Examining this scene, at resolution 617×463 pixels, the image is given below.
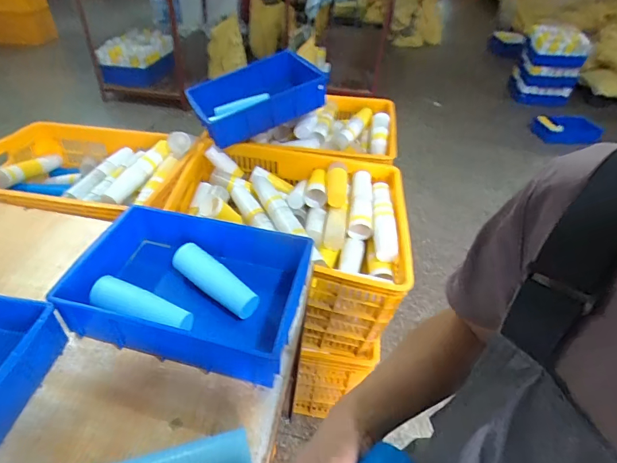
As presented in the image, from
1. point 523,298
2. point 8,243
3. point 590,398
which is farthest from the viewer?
point 8,243

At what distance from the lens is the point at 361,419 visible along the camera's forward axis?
1.198 feet

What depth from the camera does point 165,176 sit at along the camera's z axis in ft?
3.218

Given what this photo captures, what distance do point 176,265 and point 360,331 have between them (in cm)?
53.2

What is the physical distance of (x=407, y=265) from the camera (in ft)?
2.952

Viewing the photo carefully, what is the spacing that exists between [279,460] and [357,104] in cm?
126.9

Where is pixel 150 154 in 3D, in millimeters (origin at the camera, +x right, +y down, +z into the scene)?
(-456, -223, 1039)

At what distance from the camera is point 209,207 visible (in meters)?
0.955

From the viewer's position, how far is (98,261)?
27.44 inches

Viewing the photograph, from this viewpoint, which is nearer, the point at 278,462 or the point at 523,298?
the point at 523,298

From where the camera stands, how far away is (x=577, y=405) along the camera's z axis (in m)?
0.207

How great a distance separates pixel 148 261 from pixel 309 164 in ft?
1.942

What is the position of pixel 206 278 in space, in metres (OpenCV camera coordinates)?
(-0.200, 0.092, 0.712)

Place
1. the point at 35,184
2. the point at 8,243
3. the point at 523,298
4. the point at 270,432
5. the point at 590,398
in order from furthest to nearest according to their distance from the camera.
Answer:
the point at 35,184 → the point at 8,243 → the point at 270,432 → the point at 523,298 → the point at 590,398

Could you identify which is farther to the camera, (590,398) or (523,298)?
(523,298)

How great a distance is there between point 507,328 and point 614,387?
0.060m

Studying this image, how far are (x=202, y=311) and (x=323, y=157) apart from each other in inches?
25.42

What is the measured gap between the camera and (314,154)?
46.69 inches

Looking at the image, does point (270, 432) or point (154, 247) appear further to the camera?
point (154, 247)

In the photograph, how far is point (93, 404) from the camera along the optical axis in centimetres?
54.8

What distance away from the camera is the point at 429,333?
437 mm

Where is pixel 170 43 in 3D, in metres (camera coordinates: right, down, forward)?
(-0.928, -1.266, 2.436)

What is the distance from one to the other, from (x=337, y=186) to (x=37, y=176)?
0.952 meters
